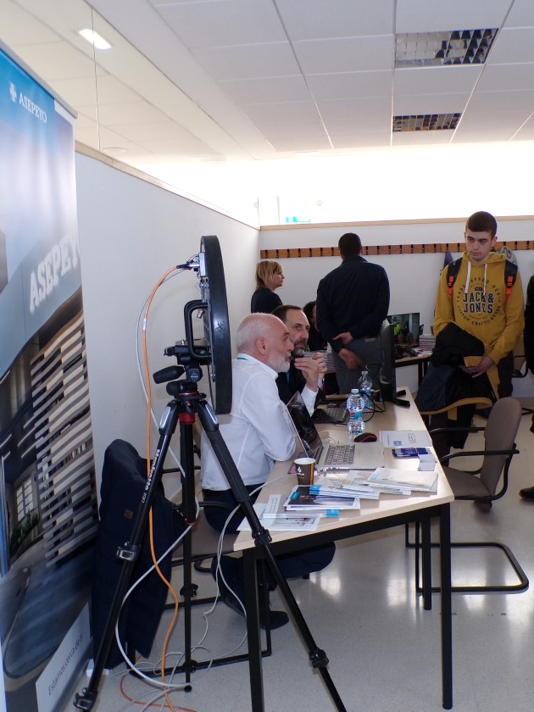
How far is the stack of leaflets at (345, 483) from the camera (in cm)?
183.9
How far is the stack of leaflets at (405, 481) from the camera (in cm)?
187.6
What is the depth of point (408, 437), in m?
2.40
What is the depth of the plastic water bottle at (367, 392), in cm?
297.7
